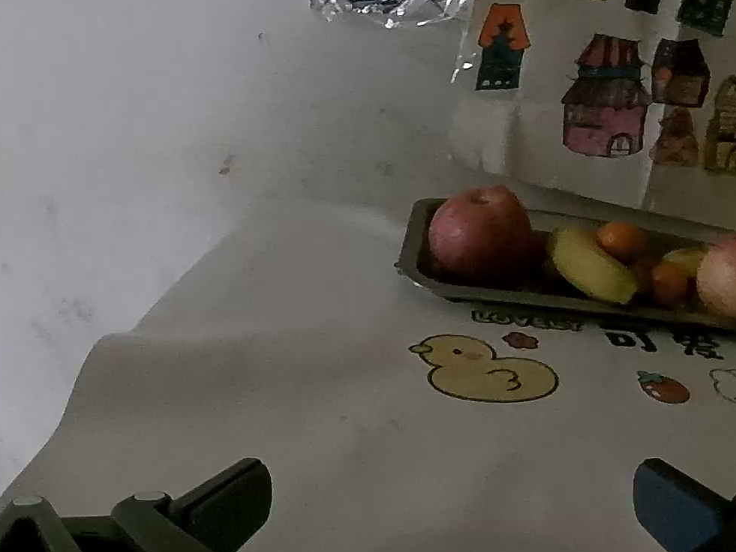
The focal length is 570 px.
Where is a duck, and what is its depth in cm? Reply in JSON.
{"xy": [491, 376], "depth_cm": 26.8}
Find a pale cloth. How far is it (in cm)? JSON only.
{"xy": [326, 412], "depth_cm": 22.6}
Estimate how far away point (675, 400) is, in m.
0.269
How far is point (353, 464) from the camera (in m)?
0.201
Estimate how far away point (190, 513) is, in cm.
8.7
